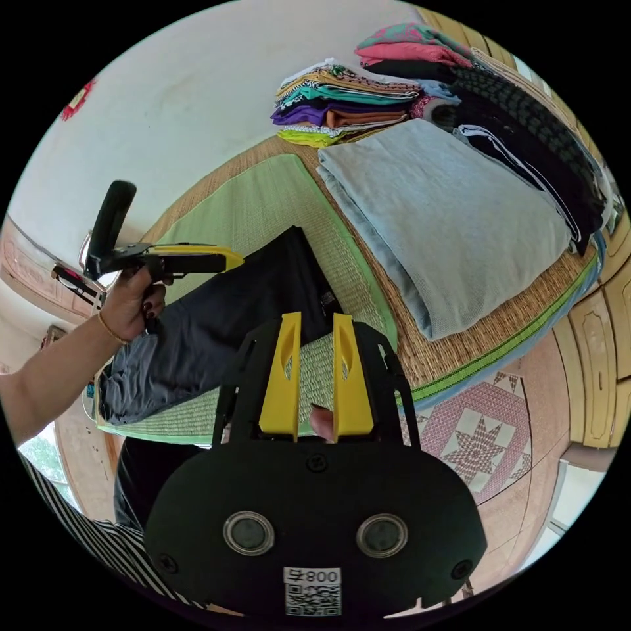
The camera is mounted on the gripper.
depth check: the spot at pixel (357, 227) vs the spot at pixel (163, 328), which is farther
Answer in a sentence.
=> Of the spot at pixel (357, 227) and the spot at pixel (163, 328), the one farther from the camera is the spot at pixel (163, 328).
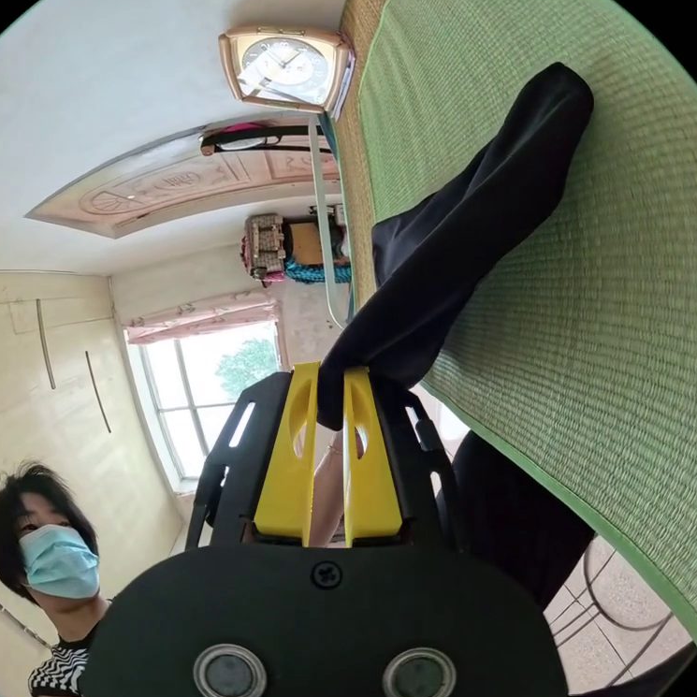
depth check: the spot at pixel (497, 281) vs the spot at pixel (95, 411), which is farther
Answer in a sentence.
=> Of the spot at pixel (497, 281) and the spot at pixel (95, 411), the one farther from the camera is the spot at pixel (95, 411).
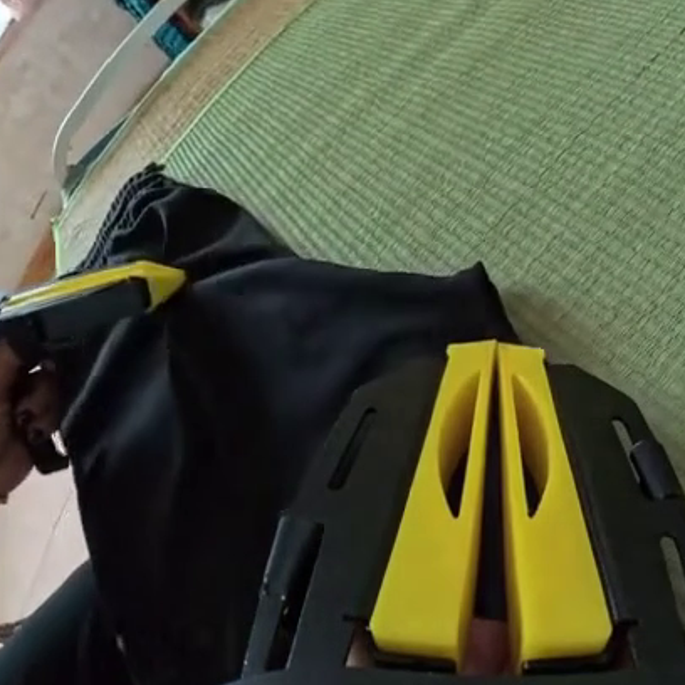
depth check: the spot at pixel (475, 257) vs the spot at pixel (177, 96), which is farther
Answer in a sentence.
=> Of the spot at pixel (475, 257) and the spot at pixel (177, 96), the one farther from the camera is the spot at pixel (177, 96).
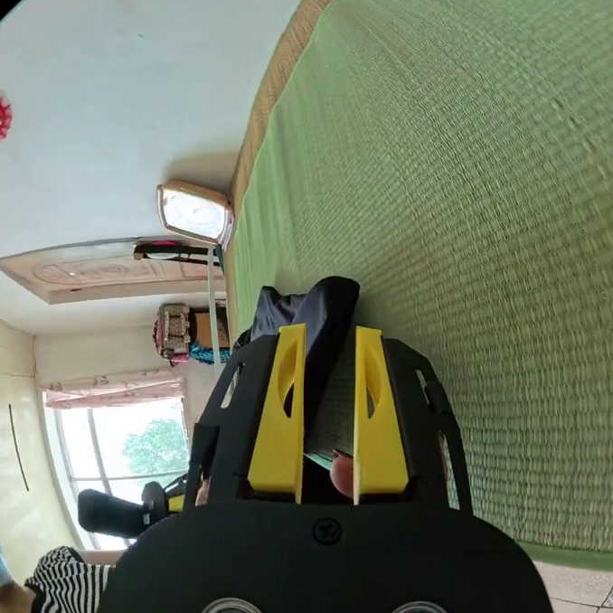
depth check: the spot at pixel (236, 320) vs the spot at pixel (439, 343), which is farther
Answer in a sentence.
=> Of the spot at pixel (236, 320) and the spot at pixel (439, 343), the one farther from the camera is the spot at pixel (236, 320).
